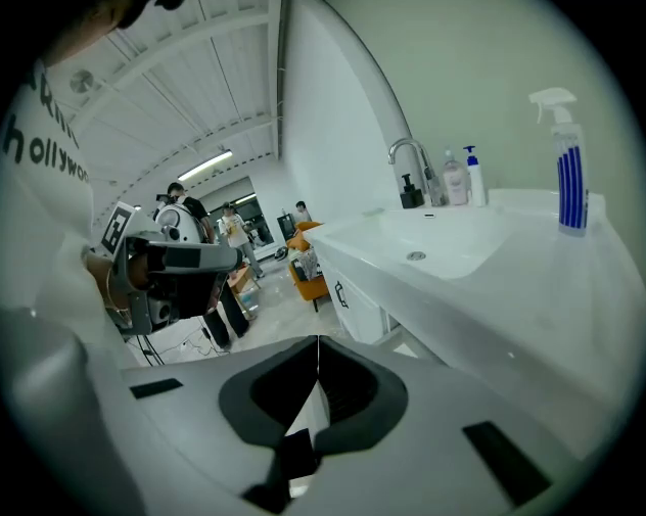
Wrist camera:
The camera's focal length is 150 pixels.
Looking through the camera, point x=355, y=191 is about 1.121 metres away.
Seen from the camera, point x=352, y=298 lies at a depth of 0.530 metres.
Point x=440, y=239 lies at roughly 0.446 metres from the camera.
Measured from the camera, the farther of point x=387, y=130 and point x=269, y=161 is point x=269, y=161.
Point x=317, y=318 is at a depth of 1.347 metres.
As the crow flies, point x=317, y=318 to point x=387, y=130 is 1.448 metres.
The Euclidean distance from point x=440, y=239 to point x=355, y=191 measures 0.823 metres.
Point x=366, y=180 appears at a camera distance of 0.929 metres.
